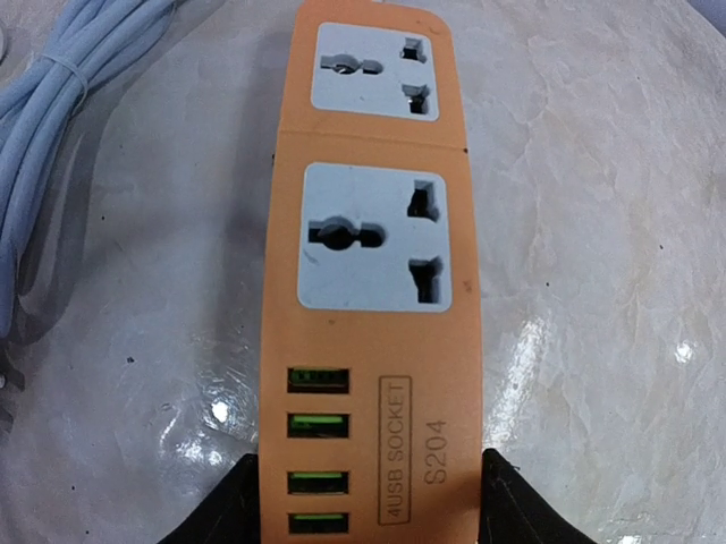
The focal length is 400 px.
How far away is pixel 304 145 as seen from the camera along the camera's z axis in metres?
0.091

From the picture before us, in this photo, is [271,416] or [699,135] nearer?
[271,416]

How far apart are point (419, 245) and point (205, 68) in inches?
4.16

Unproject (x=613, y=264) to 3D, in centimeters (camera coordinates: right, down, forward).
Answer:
(9.6, -0.3, 13.4)

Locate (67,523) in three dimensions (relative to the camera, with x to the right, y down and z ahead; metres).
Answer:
(-0.094, 0.079, 0.084)

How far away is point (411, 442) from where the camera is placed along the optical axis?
0.258ft

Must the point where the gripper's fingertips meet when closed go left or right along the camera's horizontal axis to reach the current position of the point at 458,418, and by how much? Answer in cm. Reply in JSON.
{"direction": "right", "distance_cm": 1.9}

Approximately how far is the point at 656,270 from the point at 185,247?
0.178 meters

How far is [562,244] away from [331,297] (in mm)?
93

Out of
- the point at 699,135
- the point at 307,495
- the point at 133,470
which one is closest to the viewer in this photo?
the point at 307,495

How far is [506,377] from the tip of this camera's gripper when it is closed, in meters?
0.052

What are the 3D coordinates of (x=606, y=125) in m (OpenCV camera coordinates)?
(0.110, -0.067, 0.152)

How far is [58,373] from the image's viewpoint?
0.314 ft

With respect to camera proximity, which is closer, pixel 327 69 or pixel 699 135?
pixel 327 69

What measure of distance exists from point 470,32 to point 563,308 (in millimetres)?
123

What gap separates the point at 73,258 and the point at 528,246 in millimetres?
151

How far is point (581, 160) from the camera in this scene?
0.469 ft

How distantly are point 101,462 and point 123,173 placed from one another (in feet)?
0.301

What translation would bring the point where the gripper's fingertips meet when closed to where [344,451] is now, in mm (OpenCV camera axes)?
(-5, -14, -18)

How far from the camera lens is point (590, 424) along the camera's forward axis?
0.387 feet

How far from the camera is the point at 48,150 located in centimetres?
9.0

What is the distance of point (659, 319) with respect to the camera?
133mm

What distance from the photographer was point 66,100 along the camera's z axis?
3.66 inches

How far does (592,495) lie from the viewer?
11.2 centimetres

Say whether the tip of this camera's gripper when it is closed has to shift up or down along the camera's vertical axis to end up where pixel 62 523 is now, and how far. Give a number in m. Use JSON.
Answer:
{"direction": "down", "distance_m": 0.029}

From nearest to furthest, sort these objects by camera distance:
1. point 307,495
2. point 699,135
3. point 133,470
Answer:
1. point 307,495
2. point 133,470
3. point 699,135

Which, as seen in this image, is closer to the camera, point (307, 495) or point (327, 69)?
point (307, 495)
